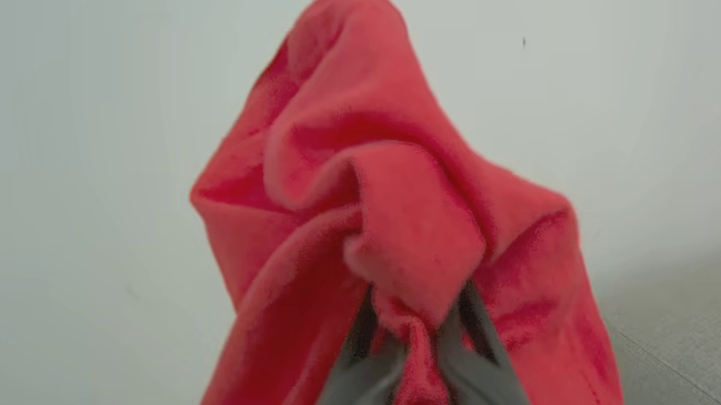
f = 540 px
the spot at (262, 33) depth:
476mm.
camera depth of the spot at (129, 272):
499mm.
viewer distance to the spot at (716, 314):
528mm.
distance from camera to the spot at (629, 201):
735mm.
range offset the spot at (609, 228) behind the spot at (113, 115):
285mm.
sensor-to-spot at (306, 275) distance:
91mm.
